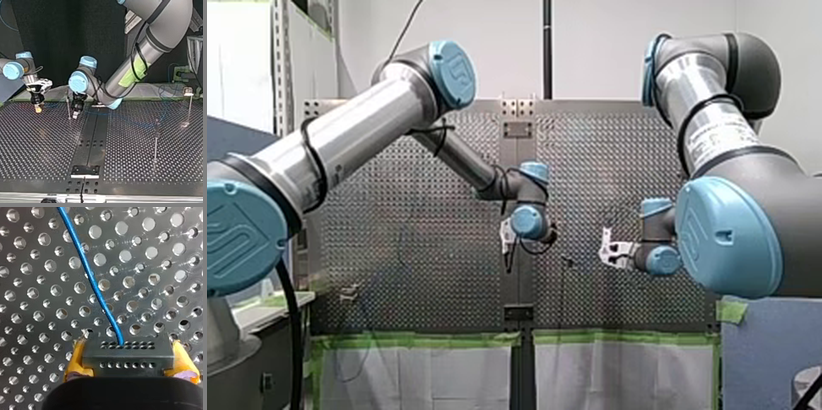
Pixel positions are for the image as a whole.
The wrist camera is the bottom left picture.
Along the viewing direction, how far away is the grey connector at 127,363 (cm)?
11.0 cm.

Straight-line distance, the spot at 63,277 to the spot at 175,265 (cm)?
8.9 cm.

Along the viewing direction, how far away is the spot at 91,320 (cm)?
21.4 cm.

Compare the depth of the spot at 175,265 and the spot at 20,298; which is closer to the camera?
The spot at 175,265.

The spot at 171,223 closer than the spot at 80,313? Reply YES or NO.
YES.

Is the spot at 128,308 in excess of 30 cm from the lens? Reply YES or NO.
NO.

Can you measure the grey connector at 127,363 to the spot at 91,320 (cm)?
10.7 cm.

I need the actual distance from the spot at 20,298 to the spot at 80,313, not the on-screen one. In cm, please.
5.1 cm.

